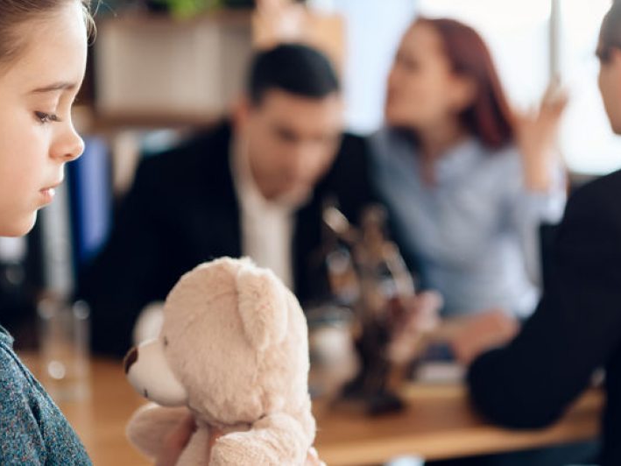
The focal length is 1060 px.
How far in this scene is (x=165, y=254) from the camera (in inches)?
96.5

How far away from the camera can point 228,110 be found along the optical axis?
3.78 meters

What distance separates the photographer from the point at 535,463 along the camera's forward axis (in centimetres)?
225

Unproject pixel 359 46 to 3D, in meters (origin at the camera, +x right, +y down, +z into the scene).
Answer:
(0.22, -0.83, 4.74)

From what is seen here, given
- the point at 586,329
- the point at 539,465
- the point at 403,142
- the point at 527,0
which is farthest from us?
the point at 527,0

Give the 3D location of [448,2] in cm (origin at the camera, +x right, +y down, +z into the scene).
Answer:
(58, -98, 448)

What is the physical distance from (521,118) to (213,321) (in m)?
1.86

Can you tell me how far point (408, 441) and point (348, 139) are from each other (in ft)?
4.20

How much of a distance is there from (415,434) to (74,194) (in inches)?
61.3

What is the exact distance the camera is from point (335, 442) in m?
1.56

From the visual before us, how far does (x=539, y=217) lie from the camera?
2.47m

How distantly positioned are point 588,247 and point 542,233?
49 cm

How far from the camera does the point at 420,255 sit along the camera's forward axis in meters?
2.62

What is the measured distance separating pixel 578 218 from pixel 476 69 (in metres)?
1.34

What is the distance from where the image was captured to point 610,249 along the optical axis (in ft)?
4.82

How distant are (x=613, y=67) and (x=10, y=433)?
1.07m

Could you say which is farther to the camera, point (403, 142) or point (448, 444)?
point (403, 142)

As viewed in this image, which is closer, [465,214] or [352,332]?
[352,332]

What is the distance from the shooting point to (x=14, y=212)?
2.71ft

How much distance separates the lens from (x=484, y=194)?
8.60 feet

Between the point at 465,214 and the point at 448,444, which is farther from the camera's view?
the point at 465,214

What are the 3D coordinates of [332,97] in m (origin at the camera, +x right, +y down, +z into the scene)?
(0.05, -0.30, 2.36)

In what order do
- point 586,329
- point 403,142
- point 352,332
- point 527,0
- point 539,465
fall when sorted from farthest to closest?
point 527,0, point 403,142, point 539,465, point 352,332, point 586,329
